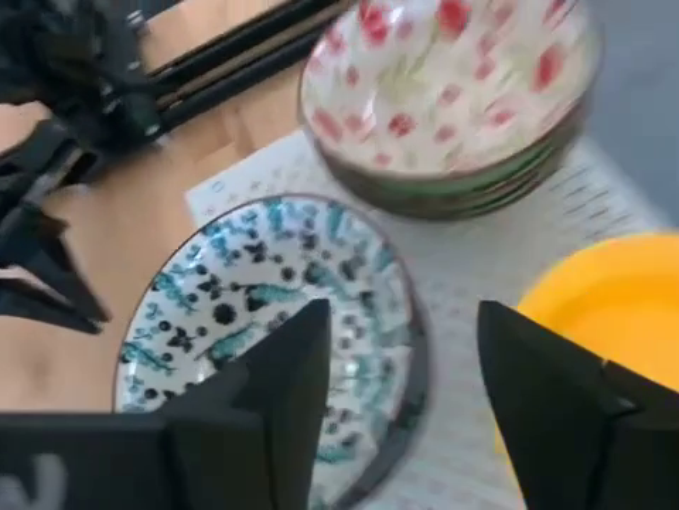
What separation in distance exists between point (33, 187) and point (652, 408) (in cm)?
36.2

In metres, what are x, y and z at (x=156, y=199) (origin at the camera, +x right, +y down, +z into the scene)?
(-0.145, -0.044, 0.369)

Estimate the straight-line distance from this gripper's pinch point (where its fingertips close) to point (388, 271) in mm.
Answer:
86

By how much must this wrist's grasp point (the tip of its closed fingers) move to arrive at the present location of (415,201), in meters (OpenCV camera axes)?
(0.019, -0.043, 0.096)

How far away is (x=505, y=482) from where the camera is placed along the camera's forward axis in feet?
0.680

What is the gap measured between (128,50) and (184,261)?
1.056 feet

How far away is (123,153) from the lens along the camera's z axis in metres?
0.402

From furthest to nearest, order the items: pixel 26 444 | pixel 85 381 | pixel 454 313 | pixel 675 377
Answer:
pixel 85 381
pixel 454 313
pixel 675 377
pixel 26 444

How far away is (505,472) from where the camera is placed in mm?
208

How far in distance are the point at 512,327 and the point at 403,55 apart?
19.8 cm

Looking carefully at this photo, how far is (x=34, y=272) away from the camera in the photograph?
11.76 inches

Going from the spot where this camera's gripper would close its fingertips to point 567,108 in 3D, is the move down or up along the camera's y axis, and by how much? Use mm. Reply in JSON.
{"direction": "up", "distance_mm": 81}

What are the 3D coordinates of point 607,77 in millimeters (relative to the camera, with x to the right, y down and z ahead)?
(179, -118, 298)

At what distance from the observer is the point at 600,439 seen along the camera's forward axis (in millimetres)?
60

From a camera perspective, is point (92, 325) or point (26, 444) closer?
point (26, 444)

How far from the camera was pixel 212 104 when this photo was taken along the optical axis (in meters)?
0.394

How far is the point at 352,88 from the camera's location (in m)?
0.242

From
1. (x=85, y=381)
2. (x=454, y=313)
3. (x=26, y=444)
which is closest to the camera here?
(x=26, y=444)

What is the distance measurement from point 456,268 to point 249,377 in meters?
0.207

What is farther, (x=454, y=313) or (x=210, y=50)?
(x=210, y=50)

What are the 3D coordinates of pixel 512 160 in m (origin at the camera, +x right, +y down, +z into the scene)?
(0.072, -0.039, 0.187)

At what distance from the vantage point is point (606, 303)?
189 millimetres

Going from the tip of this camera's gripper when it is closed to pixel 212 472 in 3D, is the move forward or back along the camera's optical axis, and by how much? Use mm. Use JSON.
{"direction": "back", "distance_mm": 65}

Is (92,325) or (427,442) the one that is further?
(92,325)

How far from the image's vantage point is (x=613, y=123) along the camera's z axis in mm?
280

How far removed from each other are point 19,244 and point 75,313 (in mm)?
55

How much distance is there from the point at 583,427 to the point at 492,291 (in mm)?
190
